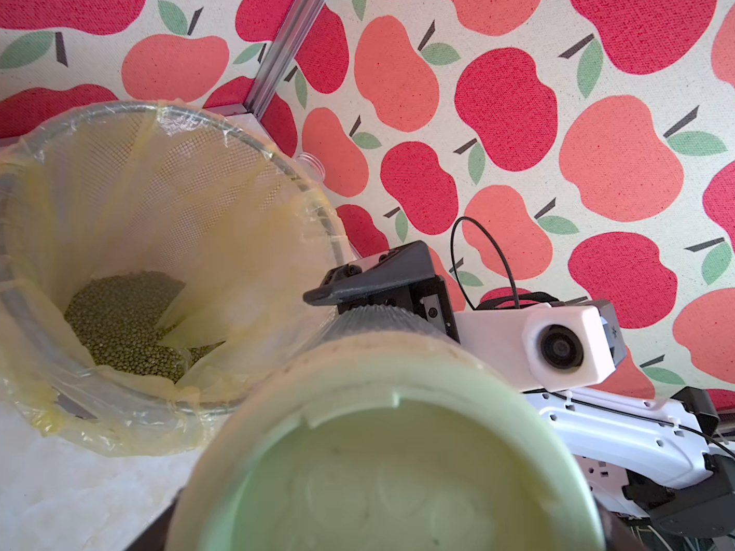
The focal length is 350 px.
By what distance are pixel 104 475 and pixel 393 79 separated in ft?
2.212

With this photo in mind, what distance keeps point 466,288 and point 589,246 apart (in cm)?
24.8

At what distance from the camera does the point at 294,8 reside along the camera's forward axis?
2.120 feet

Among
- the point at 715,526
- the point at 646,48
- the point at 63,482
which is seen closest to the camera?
the point at 715,526

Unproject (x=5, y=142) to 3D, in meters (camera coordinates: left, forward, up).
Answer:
(0.461, 0.469, 0.160)

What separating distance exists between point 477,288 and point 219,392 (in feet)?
2.004

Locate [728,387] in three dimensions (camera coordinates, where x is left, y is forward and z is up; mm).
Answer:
(-638, 581, -186)

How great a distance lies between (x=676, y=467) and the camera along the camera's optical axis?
280 mm

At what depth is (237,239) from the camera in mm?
384

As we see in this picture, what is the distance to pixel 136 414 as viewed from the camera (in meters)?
0.186

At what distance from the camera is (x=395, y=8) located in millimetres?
587

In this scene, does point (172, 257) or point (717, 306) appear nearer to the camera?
point (172, 257)

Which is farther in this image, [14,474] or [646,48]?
[646,48]

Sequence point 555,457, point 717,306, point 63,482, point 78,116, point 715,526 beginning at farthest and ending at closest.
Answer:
point 717,306 > point 63,482 > point 715,526 > point 78,116 > point 555,457

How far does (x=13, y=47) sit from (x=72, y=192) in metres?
0.292

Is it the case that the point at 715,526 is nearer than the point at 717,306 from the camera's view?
Yes

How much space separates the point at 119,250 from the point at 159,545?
395 mm

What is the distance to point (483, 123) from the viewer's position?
1.938ft

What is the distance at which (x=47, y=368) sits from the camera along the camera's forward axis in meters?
0.177

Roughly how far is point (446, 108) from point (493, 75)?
8.9 cm

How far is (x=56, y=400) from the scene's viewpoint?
240 millimetres

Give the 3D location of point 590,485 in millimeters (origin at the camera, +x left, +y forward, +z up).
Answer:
(-208, 313, -183)

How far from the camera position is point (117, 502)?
14.73 inches
